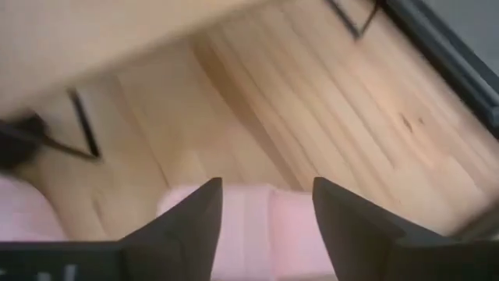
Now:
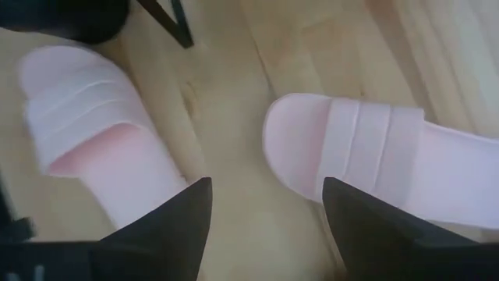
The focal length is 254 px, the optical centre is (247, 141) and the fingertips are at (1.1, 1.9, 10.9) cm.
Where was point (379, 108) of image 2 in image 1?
[237, 190]
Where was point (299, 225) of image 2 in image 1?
out of view
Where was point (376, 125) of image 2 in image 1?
[236, 203]
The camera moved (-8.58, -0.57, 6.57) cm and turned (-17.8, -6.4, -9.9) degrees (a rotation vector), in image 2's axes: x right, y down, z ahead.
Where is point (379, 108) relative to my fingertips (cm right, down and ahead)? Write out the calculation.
Same point in image 1: (237, 190)
Lens distortion: small
Without the rotation = (237, 190) rotated by (17.8, 6.4, 9.9) degrees = (264, 111)
Parallax in x = 264 - 379 = -115 px
Pixels from centre = 264 - 247 = 17 px
Depth = (focal length * move right - pixels from centre * move ahead) / parallax = (254 * (-8.58) - 17 * 6.57) / (-115) = (-2179.32 - 111.69) / (-115) = -2291.01 / (-115) = 19.9 cm
Right of the camera = (x - centre x) * depth / focal length = (379 - 247) * 19.9 / 254 = 10.3 cm
Down from the camera = (y - centre y) * depth / focal length = (108 - 141) * 19.9 / 254 = -2.6 cm
Offset = (right, down, depth) - fingertips = (10.3, -2.6, 19.9) - (1.1, 1.9, 10.9) = (9.2, -4.5, 9.0) cm
Would closing now pinch that exact spot? no
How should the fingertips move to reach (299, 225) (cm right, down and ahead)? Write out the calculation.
Same point in image 1: out of view, so can't triangulate
Depth: about 25.4 cm
Right of the camera = (x - centre x) * depth / focal length = (299 - 247) * 25.4 / 254 = 5.2 cm
Down from the camera = (y - centre y) * depth / focal length = (225 - 141) * 25.4 / 254 = 8.4 cm
Offset = (right, down, depth) - fingertips = (5.2, 8.4, 25.4) - (1.1, 1.9, 10.9) = (4.1, 6.5, 14.5) cm
Would closing now pinch that exact spot? no
